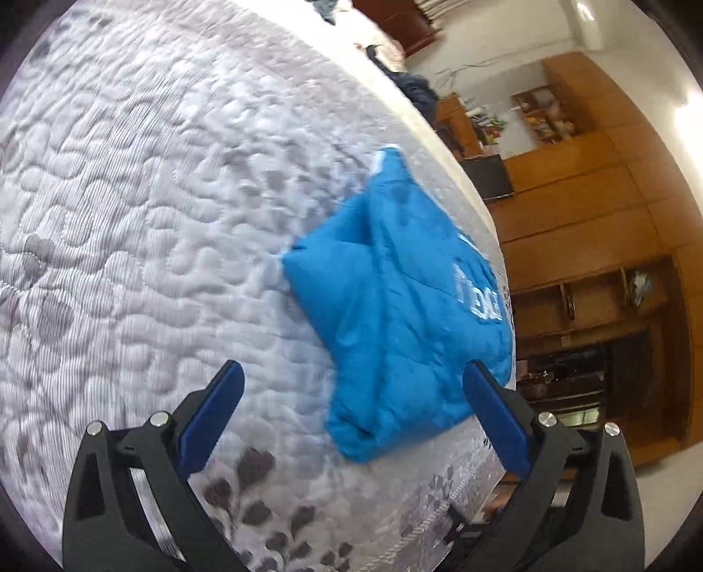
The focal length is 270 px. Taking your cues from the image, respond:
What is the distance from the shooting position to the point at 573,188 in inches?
57.16

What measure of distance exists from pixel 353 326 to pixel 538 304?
2.142 metres

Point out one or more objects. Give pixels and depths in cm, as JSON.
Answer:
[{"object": "bright blue padded jacket", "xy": [409, 317], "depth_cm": 21.4}, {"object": "quilted grey-white bed", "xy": [132, 219], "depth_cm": 11.6}]

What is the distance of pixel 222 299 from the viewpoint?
157mm

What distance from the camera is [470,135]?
7.175ft

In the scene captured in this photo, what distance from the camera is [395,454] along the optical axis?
0.806ft

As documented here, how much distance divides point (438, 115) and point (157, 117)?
3189 millimetres

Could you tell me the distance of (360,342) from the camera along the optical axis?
202 mm

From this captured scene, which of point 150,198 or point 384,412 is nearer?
point 150,198

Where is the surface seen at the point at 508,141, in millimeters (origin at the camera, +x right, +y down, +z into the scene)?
(1853, -1769, 2494)

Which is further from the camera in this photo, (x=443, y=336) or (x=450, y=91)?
(x=450, y=91)

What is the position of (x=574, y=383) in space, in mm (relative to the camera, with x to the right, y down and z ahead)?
(3315, 1413, 2863)

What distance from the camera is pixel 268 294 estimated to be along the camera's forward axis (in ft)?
0.604

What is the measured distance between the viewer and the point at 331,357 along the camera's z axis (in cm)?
21.4

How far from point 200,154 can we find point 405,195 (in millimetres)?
204

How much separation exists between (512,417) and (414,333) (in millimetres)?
147

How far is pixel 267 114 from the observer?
0.698 ft

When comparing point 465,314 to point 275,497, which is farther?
point 465,314
